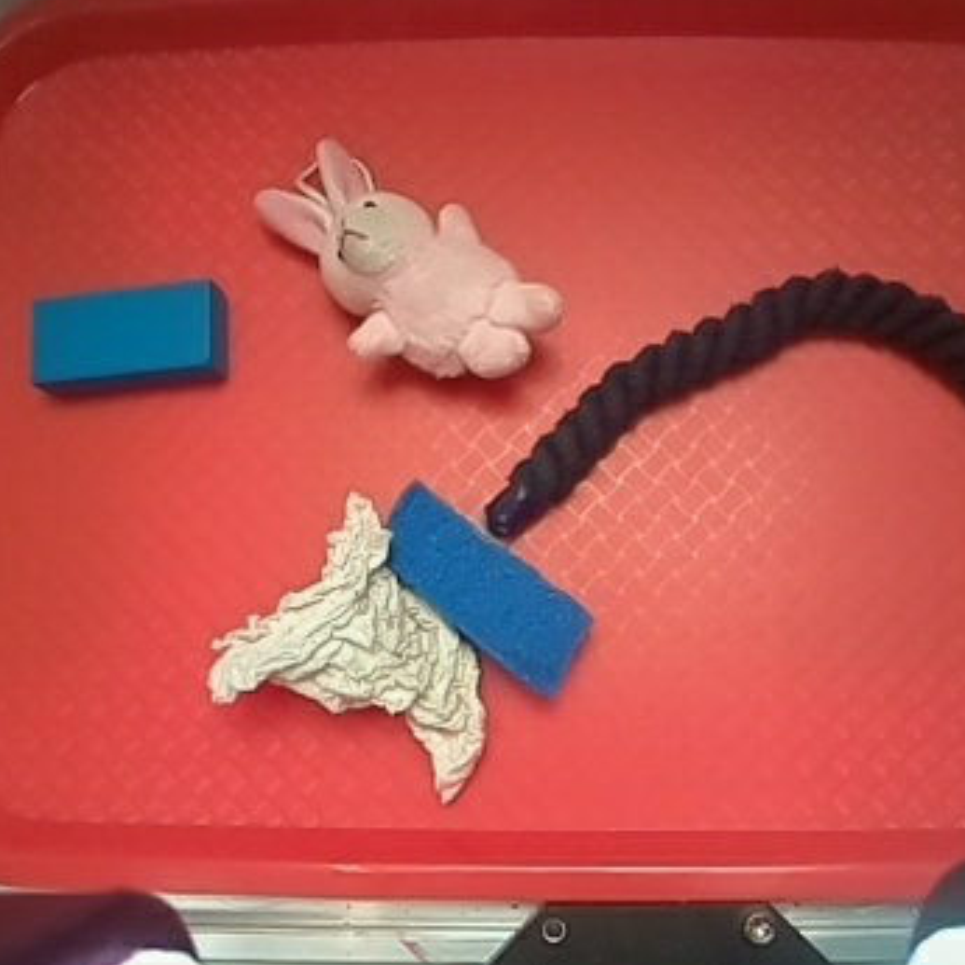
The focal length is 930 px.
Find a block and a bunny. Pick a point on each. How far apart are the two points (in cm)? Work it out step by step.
Block: pixel (130, 334), depth ≈ 29.9 cm
Bunny: pixel (409, 272), depth ≈ 27.7 cm
Difference in the image plane ≈ 9.6 cm
Depth difference = 29.9 − 27.7 = 2.2 cm
Total distance = √(difference in the image plane² + depth difference²) = √(9.6² + 2.2²) = 9.8 cm
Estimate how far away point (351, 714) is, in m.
0.296
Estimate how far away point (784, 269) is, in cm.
30.5
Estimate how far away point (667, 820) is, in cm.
28.9
